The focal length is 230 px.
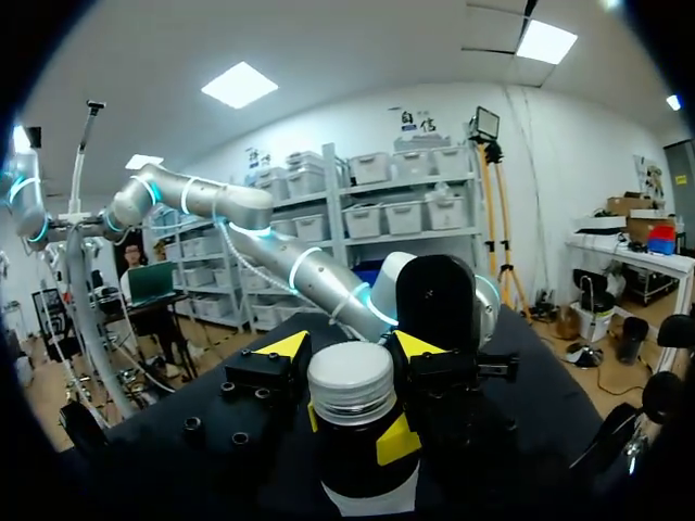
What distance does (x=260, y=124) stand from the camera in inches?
98.04

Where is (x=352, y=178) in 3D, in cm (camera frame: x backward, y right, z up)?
(-201.1, -1.0, 73.0)

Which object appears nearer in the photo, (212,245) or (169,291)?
(169,291)

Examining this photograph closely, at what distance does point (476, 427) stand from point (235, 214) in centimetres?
52.6

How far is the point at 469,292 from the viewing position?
0.159m

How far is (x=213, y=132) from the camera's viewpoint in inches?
95.13

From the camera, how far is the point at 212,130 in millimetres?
2364

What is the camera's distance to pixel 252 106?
2.088m

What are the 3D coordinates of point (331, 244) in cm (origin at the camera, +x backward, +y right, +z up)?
(-182.7, -17.3, 10.8)

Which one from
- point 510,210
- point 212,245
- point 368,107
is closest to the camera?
point 510,210

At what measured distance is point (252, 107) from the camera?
210.8cm

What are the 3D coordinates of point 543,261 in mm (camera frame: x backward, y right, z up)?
(-1690, 1884, -28)

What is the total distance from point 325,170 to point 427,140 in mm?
1068

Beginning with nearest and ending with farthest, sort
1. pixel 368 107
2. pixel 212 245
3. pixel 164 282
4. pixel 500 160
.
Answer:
pixel 164 282
pixel 500 160
pixel 368 107
pixel 212 245

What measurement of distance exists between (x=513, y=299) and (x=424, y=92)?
91.13 inches

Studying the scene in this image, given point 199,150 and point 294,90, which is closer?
point 294,90

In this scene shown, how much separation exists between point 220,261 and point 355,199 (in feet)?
6.027

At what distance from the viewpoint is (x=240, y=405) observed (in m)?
0.060

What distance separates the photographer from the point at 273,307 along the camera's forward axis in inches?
76.60

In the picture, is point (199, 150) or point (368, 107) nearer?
point (368, 107)

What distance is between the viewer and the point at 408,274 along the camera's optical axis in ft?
0.599

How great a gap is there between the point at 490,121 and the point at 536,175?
930 mm

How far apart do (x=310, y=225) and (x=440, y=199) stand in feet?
3.422
